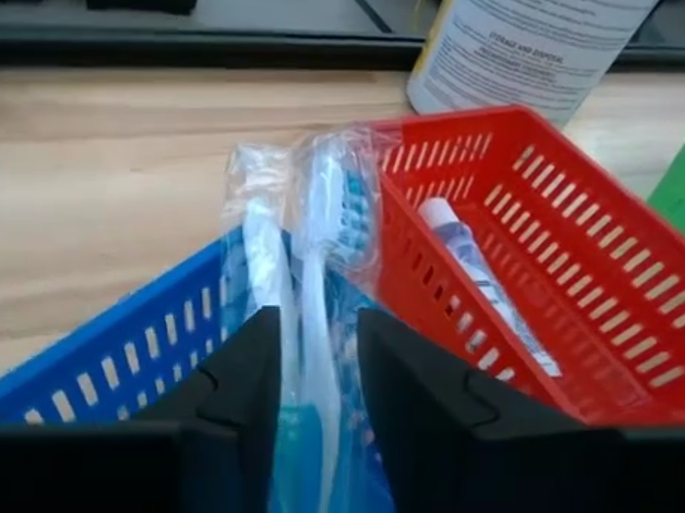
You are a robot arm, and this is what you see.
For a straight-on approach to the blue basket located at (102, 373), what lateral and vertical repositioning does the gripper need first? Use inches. 2.2 inches left, then 0.7 inches down
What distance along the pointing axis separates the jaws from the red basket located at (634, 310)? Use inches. About 3.4 inches
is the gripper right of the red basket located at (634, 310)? No
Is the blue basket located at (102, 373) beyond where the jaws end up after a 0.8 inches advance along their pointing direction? No
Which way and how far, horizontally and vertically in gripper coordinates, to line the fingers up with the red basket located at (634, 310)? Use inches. 5.5 inches right, then 1.5 inches down
